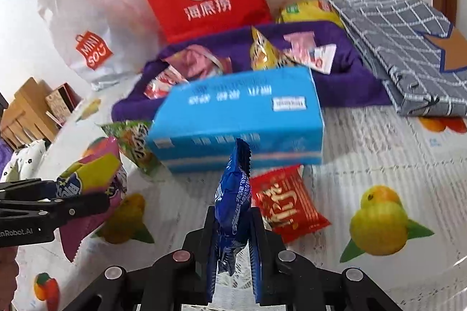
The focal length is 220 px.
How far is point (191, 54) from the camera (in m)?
0.283
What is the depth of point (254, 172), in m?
0.208
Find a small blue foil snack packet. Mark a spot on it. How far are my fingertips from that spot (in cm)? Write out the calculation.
Where the fingertips would meet: pixel (236, 218), depth ≈ 12.9 cm
Small blue foil snack packet: pixel (234, 190), depth ≈ 10.2 cm
Forward = object depth - fingertip depth = 10.2 - 12.9 = -2.7 cm
Right of the fingertips ≈ -0.1 cm
Down from the fingertips ≈ -2.1 cm
Straight-line distance = √(forward² + right² + down²) = √((-2.7)² + (-0.1)² + (-2.1)²) = 3.4 cm
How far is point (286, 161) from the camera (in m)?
0.193
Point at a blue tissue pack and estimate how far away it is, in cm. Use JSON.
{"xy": [270, 109], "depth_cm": 17.0}
